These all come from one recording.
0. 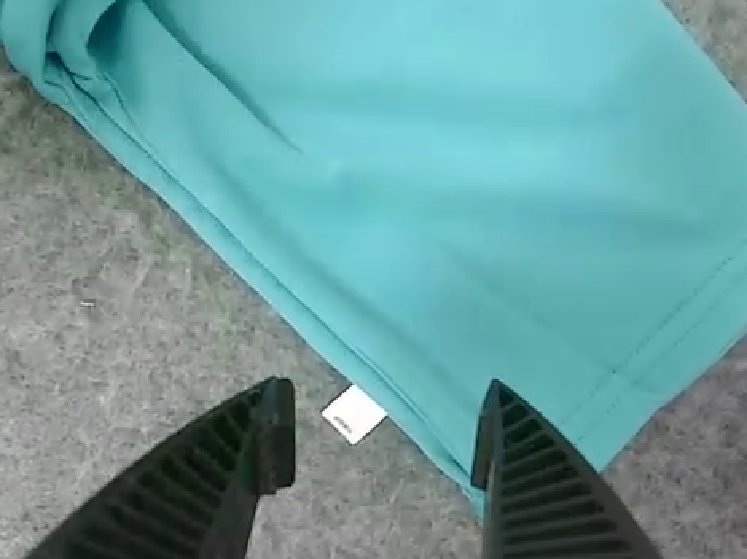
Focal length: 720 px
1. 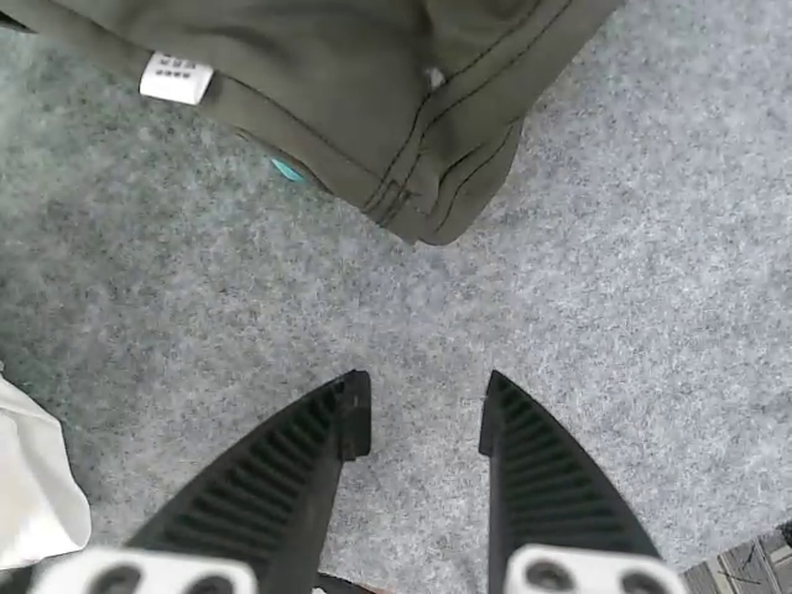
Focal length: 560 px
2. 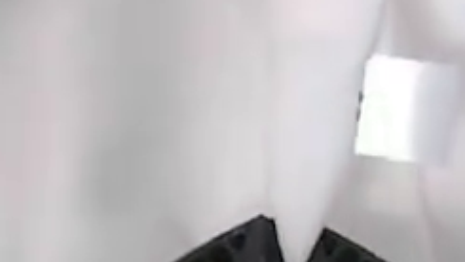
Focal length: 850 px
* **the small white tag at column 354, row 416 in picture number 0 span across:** 0.014 m
